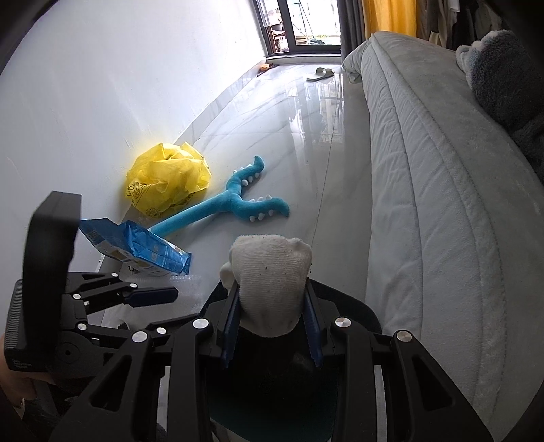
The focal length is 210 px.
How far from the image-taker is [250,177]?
721 mm

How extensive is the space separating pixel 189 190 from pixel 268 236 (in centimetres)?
66.0

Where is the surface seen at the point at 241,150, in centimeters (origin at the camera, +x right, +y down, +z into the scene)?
(-12.8, -33.8, 84.8)

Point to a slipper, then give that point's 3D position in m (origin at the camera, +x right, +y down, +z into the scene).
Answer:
[320,73], at (0.342, -1.099, 1.149)

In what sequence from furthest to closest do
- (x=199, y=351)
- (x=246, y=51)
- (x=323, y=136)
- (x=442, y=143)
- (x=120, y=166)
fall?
1. (x=246, y=51)
2. (x=323, y=136)
3. (x=120, y=166)
4. (x=442, y=143)
5. (x=199, y=351)

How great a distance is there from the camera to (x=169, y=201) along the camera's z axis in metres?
0.69

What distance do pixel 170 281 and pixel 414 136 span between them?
625mm

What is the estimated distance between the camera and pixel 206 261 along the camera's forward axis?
0.61 m

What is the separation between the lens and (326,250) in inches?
21.61

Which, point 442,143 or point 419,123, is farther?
point 419,123

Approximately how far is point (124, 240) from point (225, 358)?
42.8cm

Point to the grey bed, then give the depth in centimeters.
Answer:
[442,204], 12.6 centimeters

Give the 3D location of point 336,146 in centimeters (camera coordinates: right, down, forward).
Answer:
(25.3, -32.3, 74.8)

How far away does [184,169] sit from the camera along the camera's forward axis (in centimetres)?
66.8

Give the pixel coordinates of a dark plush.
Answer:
[503,75]

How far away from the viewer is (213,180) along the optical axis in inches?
30.88

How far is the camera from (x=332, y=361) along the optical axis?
0.06 metres

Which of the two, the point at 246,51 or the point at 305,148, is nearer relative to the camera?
the point at 305,148

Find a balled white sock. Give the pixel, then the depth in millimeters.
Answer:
(272, 282), 102 millimeters

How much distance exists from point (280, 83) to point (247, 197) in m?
1.04

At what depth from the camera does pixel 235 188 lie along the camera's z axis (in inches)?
26.96
